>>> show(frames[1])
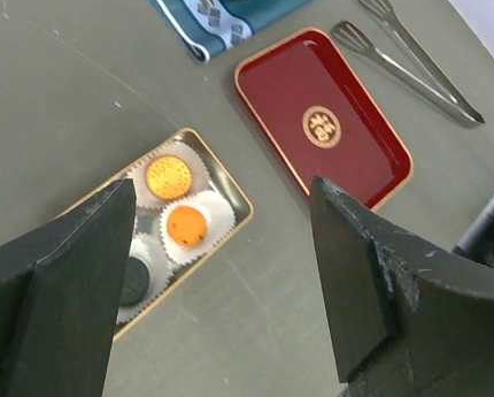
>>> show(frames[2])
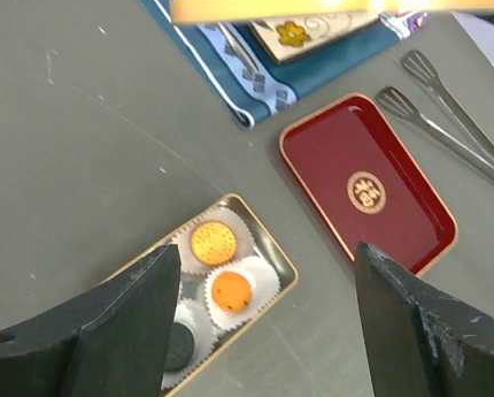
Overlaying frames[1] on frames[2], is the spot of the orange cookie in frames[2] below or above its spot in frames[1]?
Below.
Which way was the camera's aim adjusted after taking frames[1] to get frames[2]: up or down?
Up.
